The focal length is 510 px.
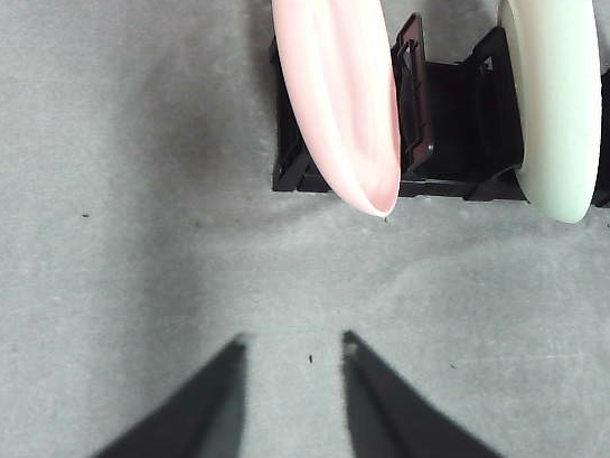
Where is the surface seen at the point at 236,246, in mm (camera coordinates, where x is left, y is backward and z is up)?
(49, -361, -13)

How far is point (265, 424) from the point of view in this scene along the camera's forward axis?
337 mm

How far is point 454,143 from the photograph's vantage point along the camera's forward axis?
1.381 feet

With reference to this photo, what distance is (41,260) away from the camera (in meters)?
0.323

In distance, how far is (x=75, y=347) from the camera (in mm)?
316

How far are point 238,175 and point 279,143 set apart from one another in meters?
0.041

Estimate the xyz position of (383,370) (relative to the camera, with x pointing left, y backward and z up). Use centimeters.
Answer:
(-1.5, -9.9, -2.7)

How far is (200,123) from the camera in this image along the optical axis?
376 millimetres

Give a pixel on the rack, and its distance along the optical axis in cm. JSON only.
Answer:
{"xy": [449, 125], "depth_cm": 42.4}

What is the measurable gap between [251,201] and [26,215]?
0.148 meters

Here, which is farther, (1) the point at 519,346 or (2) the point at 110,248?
(1) the point at 519,346

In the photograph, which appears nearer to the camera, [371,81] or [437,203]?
[371,81]

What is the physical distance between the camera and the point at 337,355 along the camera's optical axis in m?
0.362

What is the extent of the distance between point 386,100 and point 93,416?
0.930 ft

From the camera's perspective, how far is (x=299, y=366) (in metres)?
0.352

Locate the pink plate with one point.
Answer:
(339, 80)

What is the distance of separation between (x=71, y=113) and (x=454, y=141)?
0.966 feet

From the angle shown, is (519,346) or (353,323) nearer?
(353,323)

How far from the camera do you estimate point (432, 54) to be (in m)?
0.454
